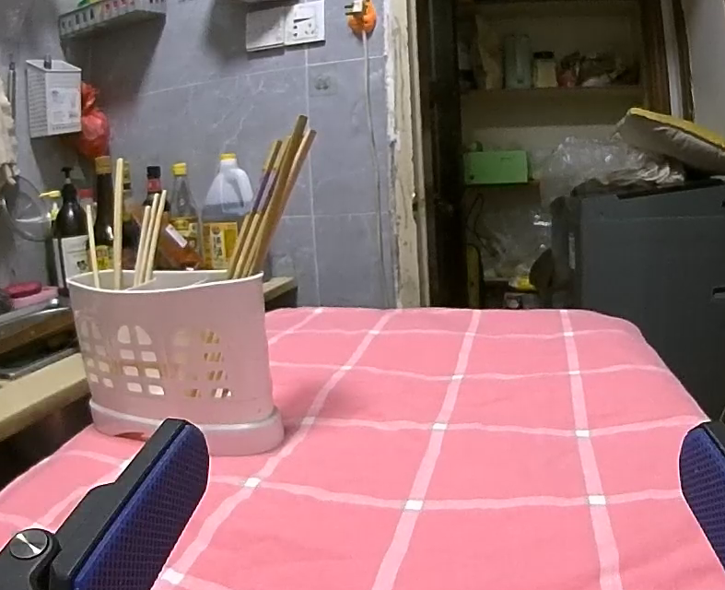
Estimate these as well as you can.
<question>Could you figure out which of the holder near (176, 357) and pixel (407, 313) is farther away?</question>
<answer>Pixel (407, 313)</answer>
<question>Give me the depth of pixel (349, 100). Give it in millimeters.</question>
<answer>1051 millimeters</answer>
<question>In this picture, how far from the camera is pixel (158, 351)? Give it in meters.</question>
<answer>0.404 meters</answer>
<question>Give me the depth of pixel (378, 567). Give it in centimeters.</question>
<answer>26.6 centimeters</answer>
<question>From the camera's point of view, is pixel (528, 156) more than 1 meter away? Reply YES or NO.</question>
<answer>YES</answer>
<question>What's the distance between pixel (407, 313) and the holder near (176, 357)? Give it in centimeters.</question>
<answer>36.6 centimeters</answer>
